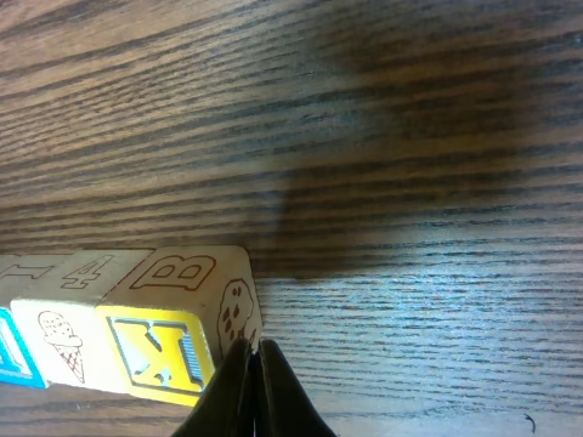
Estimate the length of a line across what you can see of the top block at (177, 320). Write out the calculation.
Actual span ≈ 4.5 cm
Edge pixels: (120, 379), (245, 253)
Apparent span = √((245 − 120)² + (379 − 253)²) = 177 px
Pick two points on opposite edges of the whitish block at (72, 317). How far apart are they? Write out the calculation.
Actual span ≈ 3.9 cm
Edge pixels: (59, 382), (86, 251)
Apparent span = √((86 − 59)² + (382 − 251)²) = 134 px
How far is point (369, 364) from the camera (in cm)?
11.2
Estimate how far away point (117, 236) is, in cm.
12.3
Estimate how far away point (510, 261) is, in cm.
8.7
